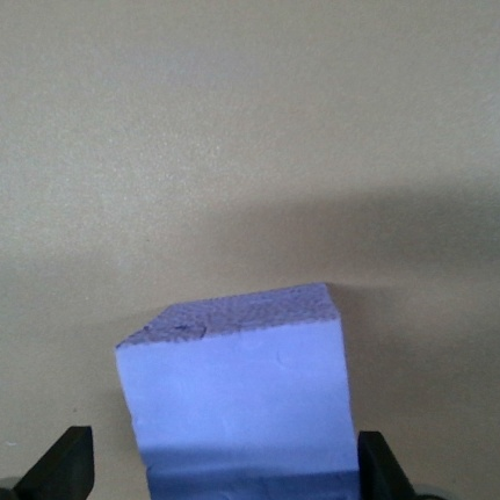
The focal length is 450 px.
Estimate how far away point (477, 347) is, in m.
0.171
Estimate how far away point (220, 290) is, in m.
0.176
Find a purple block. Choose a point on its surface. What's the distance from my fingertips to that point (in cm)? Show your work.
Where the fingertips would meet: pixel (226, 453), depth ~ 16.4 cm
Purple block: pixel (236, 385), depth ~ 12.0 cm
Forward = object depth - fingertip depth = 12.0 - 16.4 = -4.4 cm
Right of the fingertips ~ 0.5 cm
Down from the fingertips ~ -3.5 cm
Total distance = sqrt(forward**2 + right**2 + down**2) = sqrt((-4.4)**2 + 0.5**2 + (-3.5)**2) = 5.6 cm
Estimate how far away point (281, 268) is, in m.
0.172
